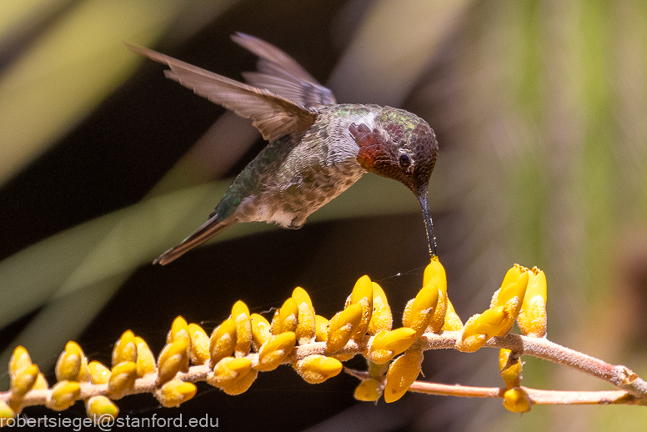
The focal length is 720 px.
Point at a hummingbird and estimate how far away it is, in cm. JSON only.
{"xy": [303, 143], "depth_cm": 21.1}
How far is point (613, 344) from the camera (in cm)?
26.7
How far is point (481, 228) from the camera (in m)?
0.29
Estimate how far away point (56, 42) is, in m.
0.20
